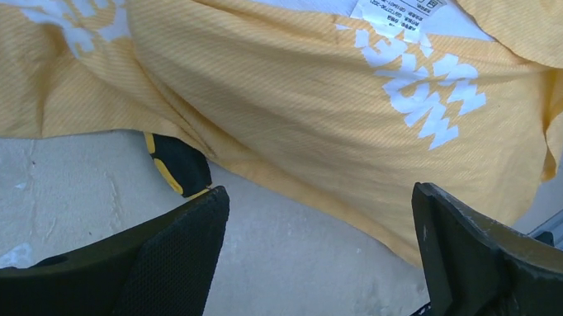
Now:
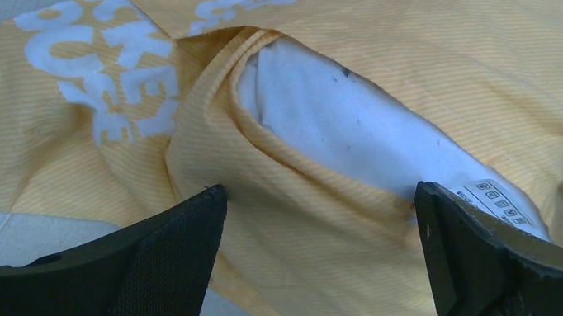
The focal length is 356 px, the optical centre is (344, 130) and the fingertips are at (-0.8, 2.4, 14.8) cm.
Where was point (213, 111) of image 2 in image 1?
out of view
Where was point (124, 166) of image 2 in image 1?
[105, 70]
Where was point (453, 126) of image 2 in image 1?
out of view
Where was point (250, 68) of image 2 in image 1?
out of view
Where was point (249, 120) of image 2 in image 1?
out of view
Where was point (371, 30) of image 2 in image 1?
out of view
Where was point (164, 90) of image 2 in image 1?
[112, 1]
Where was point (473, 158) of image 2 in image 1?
out of view
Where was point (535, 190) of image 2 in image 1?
out of view
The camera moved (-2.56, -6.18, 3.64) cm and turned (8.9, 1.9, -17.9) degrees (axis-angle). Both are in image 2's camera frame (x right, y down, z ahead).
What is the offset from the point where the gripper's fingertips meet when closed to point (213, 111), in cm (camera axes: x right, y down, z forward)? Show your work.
In image 1: out of view, so can't triangulate
Estimated depth: about 14.2 cm
Right of the camera = (x - centre x) * depth / focal length = (213 - 344) * 14.2 / 356 = -5.2 cm
Down from the camera = (y - centre y) * depth / focal length = (111 - 130) * 14.2 / 356 = -0.8 cm
From the fingertips = (right, down, depth) - fingertips = (-5.2, -0.8, 14.2) - (-0.8, 2.4, 14.8) = (-4.4, -3.2, -0.6) cm
If I closed now, would that point be between the fingertips? no
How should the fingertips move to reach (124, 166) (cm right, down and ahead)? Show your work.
In image 1: (105, 70)
Lens distortion: small
Without the rotation = (105, 70) rotated by (-8.9, -1.9, 17.9) degrees = (117, 53)
Disparity in y = 53 - 166 = -113 px
Pixels from centre = 53 - 130 = -77 px
Depth = (focal length * move down - pixels from centre * move ahead) / disparity = (356 * (-6.18) - (-77) * 3.64) / (-113) = (-2200.08 - (-280.28)) / (-113) = -1919.8 / (-113) = 17.0 cm
Right of the camera: about -10.7 cm
Down from the camera: about 1.7 cm
From the fingertips = (right, down, depth) - fingertips = (-10.7, 1.7, 17.0) - (-0.8, 2.4, 14.8) = (-9.9, -0.7, 2.2) cm
If I closed now, would that point be between the fingertips? no
